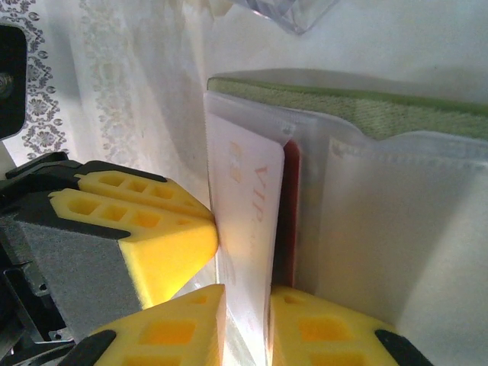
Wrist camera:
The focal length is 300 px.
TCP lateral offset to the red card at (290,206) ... right: 1.3 cm
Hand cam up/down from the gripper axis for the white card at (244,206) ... up
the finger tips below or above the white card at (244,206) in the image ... below
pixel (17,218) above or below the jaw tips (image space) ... above
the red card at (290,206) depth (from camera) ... 8.9 cm
